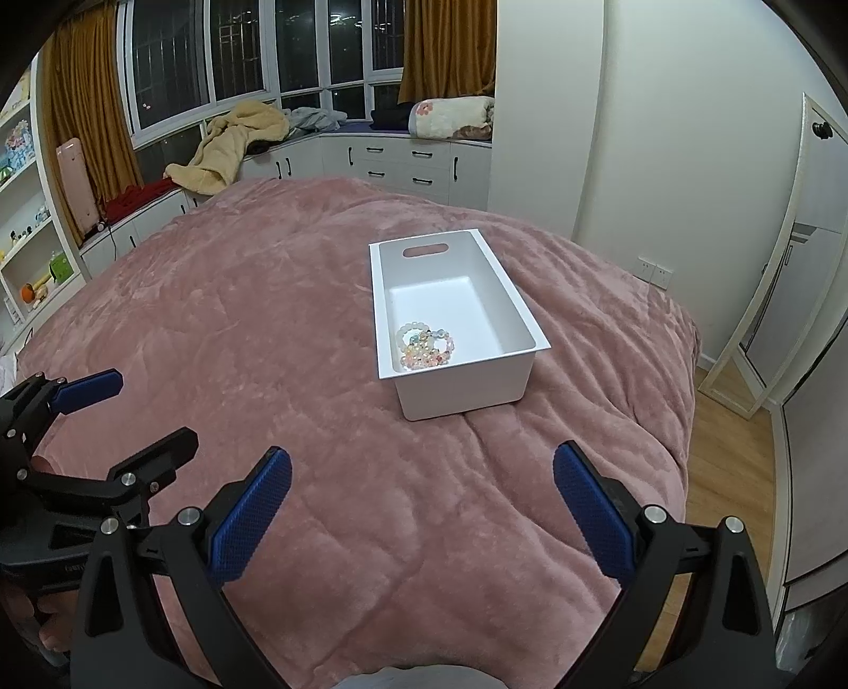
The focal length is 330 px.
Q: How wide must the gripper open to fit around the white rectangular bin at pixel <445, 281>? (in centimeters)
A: 17.9
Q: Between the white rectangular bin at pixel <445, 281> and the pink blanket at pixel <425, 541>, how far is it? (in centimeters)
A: 43.7
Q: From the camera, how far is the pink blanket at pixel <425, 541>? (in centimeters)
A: 27.9
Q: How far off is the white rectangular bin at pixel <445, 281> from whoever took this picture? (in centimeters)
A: 58.1
